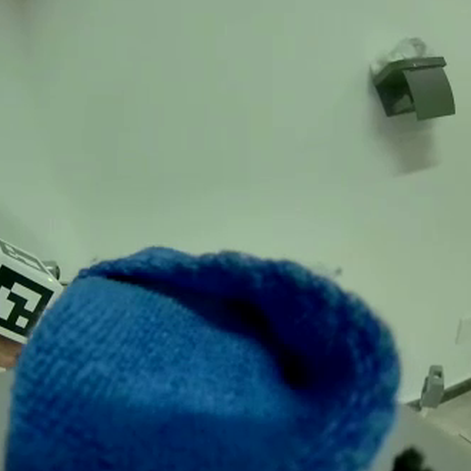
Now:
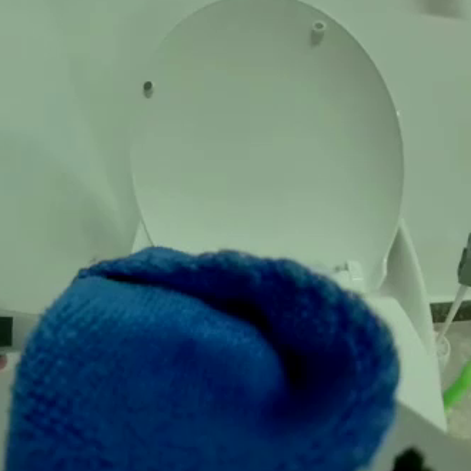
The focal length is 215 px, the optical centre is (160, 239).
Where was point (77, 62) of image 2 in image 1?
[76, 213]
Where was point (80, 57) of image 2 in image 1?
[79, 209]
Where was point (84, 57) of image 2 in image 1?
[83, 211]
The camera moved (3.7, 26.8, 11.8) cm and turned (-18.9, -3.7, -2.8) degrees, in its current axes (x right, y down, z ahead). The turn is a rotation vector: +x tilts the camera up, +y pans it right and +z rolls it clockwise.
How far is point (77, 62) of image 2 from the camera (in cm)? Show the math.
Same point in image 1: (76, 213)
Lens distortion: too large to triangulate
Depth by eye ≈ 62.1 cm
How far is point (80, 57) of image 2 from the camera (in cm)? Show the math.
Same point in image 1: (79, 209)
Lens distortion: too large to triangulate
Depth by eye ≈ 60.8 cm
